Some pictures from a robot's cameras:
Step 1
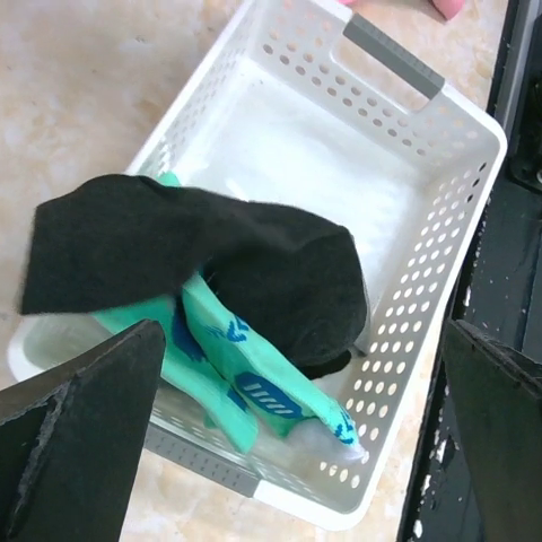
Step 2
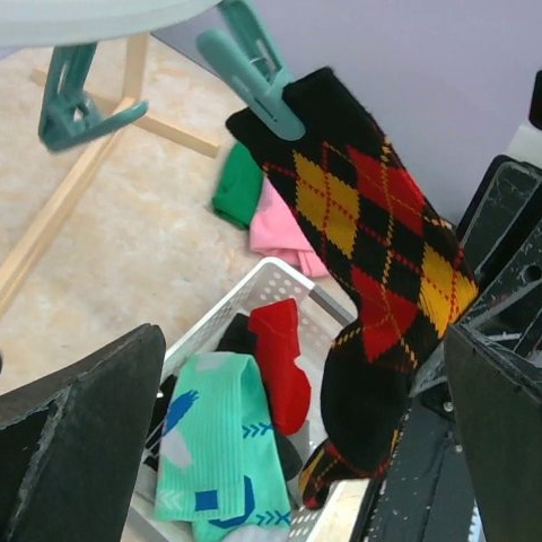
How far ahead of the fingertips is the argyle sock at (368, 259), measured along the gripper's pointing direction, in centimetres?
6.8 cm
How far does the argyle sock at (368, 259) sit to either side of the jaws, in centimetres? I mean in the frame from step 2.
3.1 cm to the right
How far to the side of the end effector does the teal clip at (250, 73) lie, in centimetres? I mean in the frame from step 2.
1.8 cm to the left
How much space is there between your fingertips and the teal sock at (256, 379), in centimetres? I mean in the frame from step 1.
12.4 cm
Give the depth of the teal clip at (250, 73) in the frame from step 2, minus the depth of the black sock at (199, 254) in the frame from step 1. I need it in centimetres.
-6.9 cm
